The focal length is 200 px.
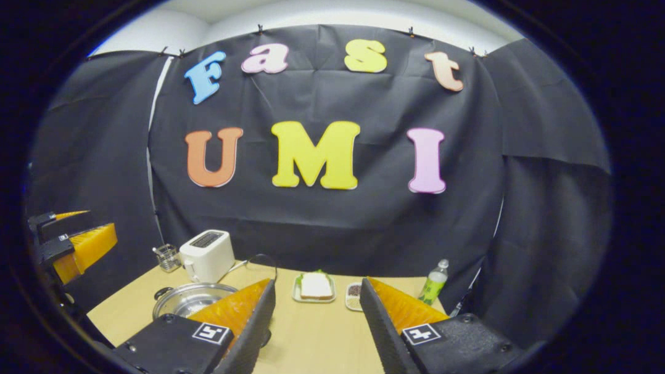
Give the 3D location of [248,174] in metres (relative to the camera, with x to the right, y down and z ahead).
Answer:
(-0.342, -0.066, 0.758)

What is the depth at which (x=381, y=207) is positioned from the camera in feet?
2.64

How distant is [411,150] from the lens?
77.2cm

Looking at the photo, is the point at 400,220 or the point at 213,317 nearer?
the point at 213,317

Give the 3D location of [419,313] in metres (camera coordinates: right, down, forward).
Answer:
(0.051, 0.077, 0.080)

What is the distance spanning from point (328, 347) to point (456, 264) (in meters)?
0.81

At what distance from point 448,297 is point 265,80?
5.253 ft

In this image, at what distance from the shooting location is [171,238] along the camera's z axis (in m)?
0.76

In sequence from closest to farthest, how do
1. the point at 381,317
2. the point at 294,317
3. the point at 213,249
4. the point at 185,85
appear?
the point at 381,317
the point at 294,317
the point at 213,249
the point at 185,85

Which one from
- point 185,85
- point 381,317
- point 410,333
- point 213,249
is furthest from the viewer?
point 185,85

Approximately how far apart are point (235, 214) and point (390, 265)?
0.75 metres

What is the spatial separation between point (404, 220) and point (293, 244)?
0.49 m

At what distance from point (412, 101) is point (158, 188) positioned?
1297 millimetres

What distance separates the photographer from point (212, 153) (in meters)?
0.74

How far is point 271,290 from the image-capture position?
0.12 metres

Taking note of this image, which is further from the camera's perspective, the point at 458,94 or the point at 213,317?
the point at 458,94

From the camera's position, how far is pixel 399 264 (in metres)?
0.83

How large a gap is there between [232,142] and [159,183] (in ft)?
1.62

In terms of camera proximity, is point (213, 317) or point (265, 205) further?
point (265, 205)

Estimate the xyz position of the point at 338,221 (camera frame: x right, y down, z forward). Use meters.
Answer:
(0.028, 0.162, 0.813)

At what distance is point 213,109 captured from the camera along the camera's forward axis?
2.335 ft

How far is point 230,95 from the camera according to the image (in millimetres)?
707

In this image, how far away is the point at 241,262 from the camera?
70.1 cm
